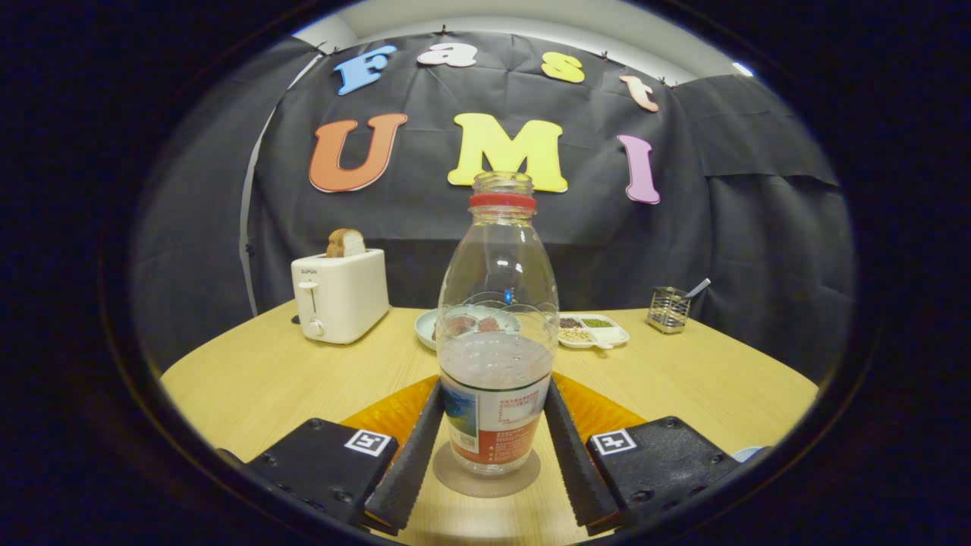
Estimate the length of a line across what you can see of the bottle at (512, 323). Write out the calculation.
Actual size ≈ 5.7 cm
Edges: (436, 323), (558, 323)
Size in the image = 558 - 436 = 122 px
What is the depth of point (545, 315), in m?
0.109
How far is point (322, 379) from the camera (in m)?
0.236
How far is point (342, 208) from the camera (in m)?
0.572
